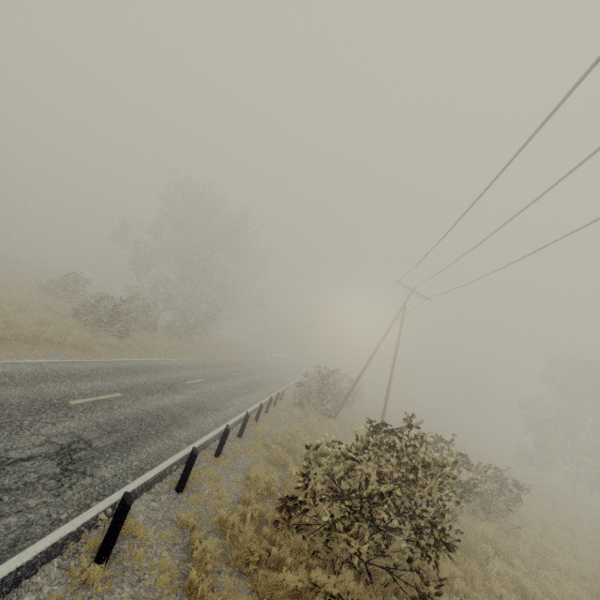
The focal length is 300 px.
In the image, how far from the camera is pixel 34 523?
4832 mm

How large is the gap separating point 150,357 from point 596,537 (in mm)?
28435

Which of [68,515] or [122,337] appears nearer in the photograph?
[68,515]

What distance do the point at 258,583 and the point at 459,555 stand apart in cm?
704

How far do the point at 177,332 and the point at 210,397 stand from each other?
17937 millimetres

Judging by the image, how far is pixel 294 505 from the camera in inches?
260

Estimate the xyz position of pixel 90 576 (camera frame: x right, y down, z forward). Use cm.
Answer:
(-308, 406, 441)

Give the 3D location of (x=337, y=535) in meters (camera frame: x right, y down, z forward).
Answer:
(0.68, 4.33, 5.51)

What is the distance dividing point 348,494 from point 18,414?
8238mm

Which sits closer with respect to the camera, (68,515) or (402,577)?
(68,515)

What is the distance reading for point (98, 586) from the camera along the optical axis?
14.4 feet

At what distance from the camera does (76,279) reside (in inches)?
1080

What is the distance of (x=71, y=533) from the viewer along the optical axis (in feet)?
16.3

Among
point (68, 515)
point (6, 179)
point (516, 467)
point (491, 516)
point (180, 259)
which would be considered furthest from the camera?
point (6, 179)

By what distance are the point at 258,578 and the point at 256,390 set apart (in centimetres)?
1632

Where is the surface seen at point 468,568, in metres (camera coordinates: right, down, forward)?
(4.80, 7.67, 8.56)

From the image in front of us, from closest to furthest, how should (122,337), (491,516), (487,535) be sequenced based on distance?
(487,535)
(491,516)
(122,337)

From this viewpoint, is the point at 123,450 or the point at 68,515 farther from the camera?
the point at 123,450

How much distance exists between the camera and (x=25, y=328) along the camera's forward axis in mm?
14789
